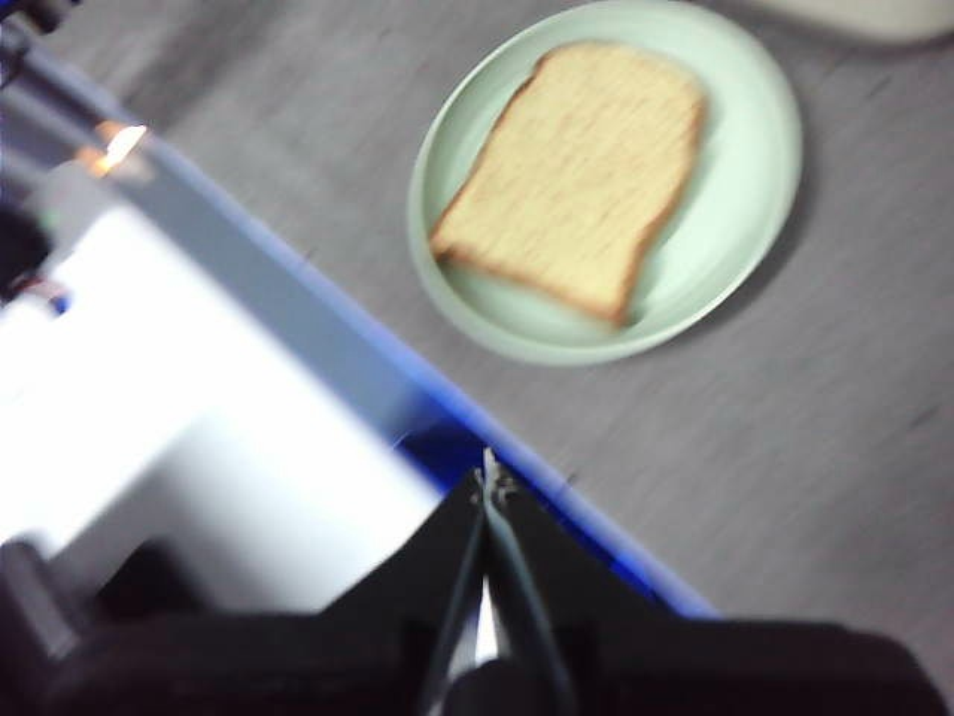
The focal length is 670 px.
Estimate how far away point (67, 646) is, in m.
0.302
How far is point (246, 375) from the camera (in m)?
0.414
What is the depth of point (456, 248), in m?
0.363
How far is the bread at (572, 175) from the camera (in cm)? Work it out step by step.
Physical size ≈ 14.7 cm
Opposite edges: (525, 284), (628, 47)
Apparent size = sqrt((628 - 525)^2 + (284 - 47)^2) = 258 px
Depth = focal length * physical size / apparent size = 670 * 14.7 / 258 = 38.2 cm
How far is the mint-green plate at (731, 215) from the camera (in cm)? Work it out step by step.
Physical size ≈ 20.9 cm
Opposite edges: (457, 326), (748, 35)
Apparent size = sqrt((748 - 457)^2 + (326 - 35)^2) = 412 px
Depth = focal length * physical size / apparent size = 670 * 20.9 / 412 = 34.0 cm
